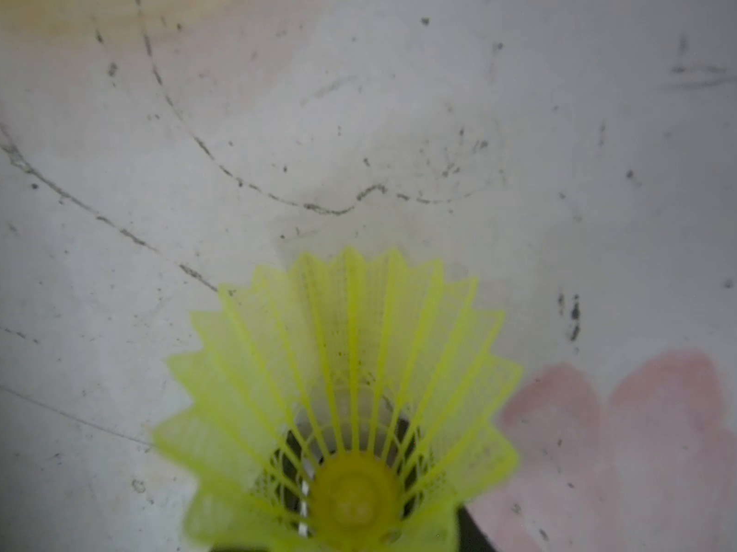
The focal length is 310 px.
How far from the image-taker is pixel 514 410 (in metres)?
0.10

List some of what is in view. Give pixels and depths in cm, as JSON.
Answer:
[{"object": "loose shuttlecock", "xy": [349, 383], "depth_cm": 9.5}]

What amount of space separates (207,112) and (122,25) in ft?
0.10

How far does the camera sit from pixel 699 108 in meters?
0.08

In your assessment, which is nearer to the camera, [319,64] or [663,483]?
[319,64]

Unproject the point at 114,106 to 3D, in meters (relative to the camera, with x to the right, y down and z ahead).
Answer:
(-0.070, -0.044, 0.080)

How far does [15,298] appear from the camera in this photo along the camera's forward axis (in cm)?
8.8

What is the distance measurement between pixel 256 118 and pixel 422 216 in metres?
0.05

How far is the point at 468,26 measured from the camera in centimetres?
7.9

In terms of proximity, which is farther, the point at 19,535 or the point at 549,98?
the point at 19,535

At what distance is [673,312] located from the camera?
0.09 meters

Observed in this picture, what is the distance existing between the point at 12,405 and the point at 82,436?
0.03 m

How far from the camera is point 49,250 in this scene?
3.38 inches

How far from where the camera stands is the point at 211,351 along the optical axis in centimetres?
9.2

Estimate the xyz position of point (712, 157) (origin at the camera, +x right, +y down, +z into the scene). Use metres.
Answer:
(0.089, -0.029, 0.086)

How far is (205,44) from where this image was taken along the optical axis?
0.255 feet

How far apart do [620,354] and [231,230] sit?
11.7 cm
